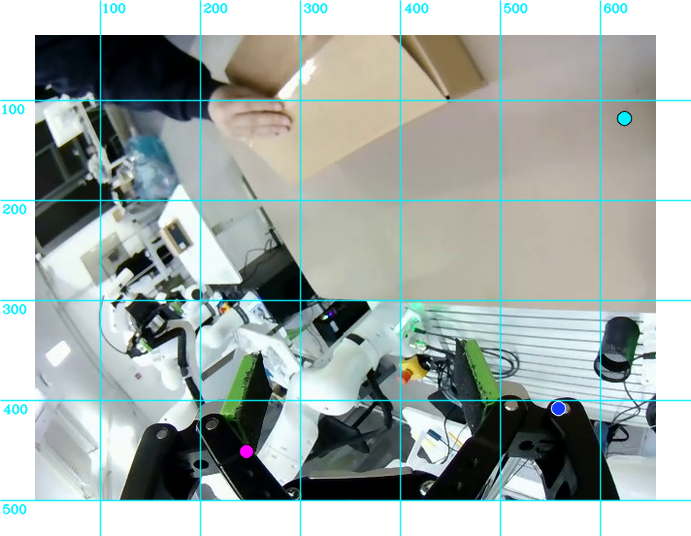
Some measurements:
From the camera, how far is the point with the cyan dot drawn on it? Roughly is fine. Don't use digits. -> Twenty-five centimetres.
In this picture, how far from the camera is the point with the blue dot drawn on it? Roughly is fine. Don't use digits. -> Nine centimetres.
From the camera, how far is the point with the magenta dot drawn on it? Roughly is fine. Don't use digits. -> Nine centimetres.
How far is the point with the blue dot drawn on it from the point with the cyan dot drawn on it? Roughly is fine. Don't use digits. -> Thirty-five centimetres.
